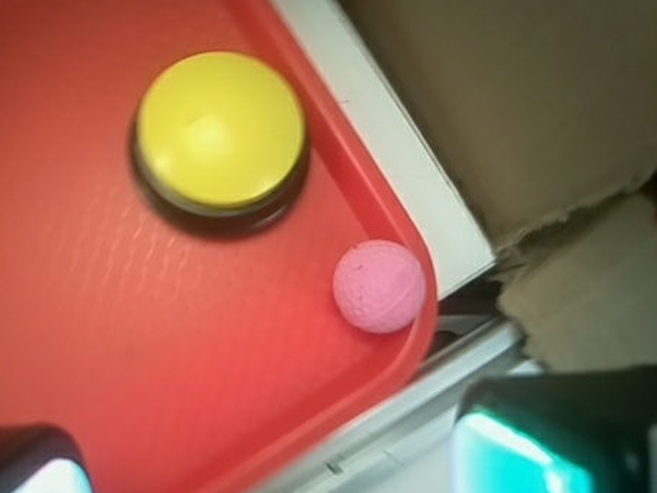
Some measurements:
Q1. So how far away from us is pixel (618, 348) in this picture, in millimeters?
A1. about 244 millimeters

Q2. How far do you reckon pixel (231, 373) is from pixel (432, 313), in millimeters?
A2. about 98 millimeters

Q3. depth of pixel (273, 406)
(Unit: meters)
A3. about 0.219 meters

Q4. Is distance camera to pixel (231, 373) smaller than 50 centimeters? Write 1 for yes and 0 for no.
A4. 1

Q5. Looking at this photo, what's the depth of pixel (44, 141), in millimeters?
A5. about 221 millimeters

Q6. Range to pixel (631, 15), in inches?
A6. about 7.2 inches

